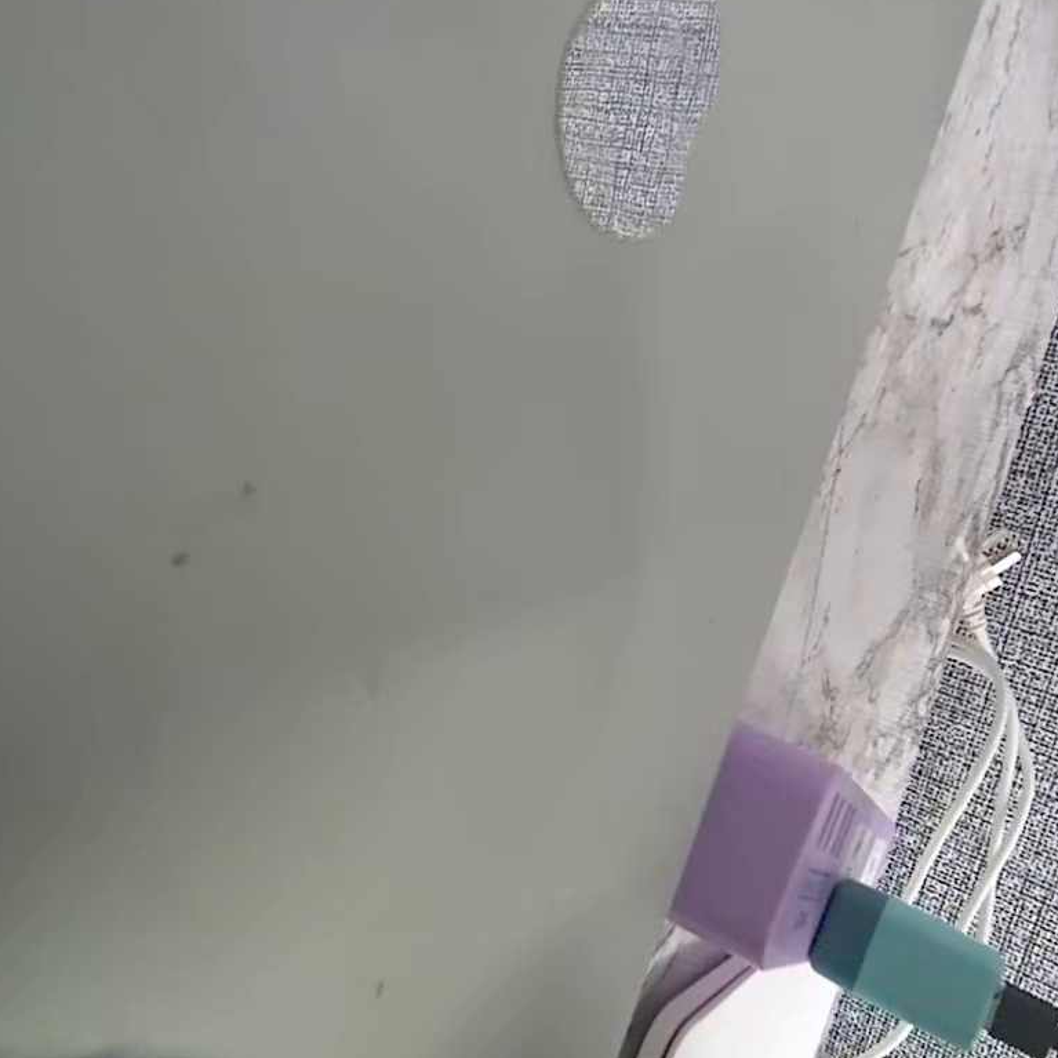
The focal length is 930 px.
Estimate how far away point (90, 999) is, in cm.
7.3
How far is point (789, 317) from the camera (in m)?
0.145
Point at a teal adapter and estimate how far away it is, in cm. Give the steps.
Pixel: (911, 967)
Endpoints: (882, 1011), (934, 916)
Span in pixels = sqrt((934 - 882)^2 + (1011 - 916)^2) = 108 px
Physical span ≈ 2.8 cm
Depth = focal length * physical span / span in pixels = 930 * 2.8 / 108 = 24.1 cm
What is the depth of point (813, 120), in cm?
12.7
